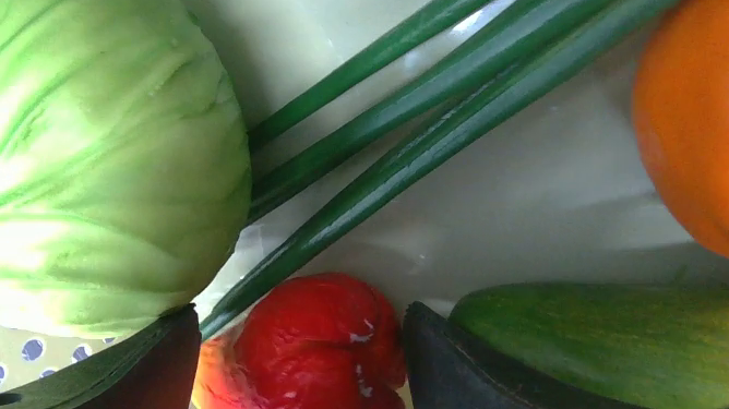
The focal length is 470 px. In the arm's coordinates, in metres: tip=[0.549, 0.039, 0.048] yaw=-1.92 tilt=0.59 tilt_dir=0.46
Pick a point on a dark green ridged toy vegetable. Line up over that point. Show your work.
Dark green ridged toy vegetable: pixel (660, 347)
Going straight down, the gripper lands at: (300, 308)
Gap right in the image ≈ 0.086 m
Gap up in the image ≈ 0.026 m, after correcting for the viewing angle (in raw pixels, the point is below the landing spot)
Image right, in the arm's axes = (cos(yaw), sin(yaw)) = (cos(-1.92), sin(-1.92)) = (-0.342, -0.940)
Image up, in the arm's axes = (-sin(yaw), cos(yaw)) = (0.940, -0.342)
Move = gap right * image right + gap up * image up = 0.086 * (-0.342, -0.940) + 0.026 * (0.940, -0.342) = (-0.005, -0.090) m
Goal = tip + move = (0.549, 0.039) + (-0.005, -0.090) = (0.544, -0.051) m
Length of the move = sqrt((-0.005)^2 + (-0.090)^2) = 0.090 m
Lined up before moving (within 0.02 m)? 0.090 >= 0.02, so no
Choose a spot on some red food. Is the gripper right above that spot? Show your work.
Red food: pixel (300, 374)
Going straight down, the gripper lands at: (300, 308)
Gap right in the image ≈ 0.013 m
Gap up in the image ≈ -0.001 m
Image right, in the arm's axes = (cos(yaw), sin(yaw)) = (cos(-1.92), sin(-1.92)) = (-0.342, -0.940)
Image up, in the arm's axes = (-sin(yaw), cos(yaw)) = (0.940, -0.342)
Move = gap right * image right + gap up * image up = 0.013 * (-0.342, -0.940) + (-0.001) * (0.940, -0.342) = (-0.005, -0.012) m
Goal = tip + move = (0.549, 0.039) + (-0.005, -0.012) = (0.544, 0.027) m
Length of the move = sqrt((-0.005)^2 + (-0.012)^2) = 0.013 m
Lined up (within 0.02 m)? 0.013 < 0.02, so yes
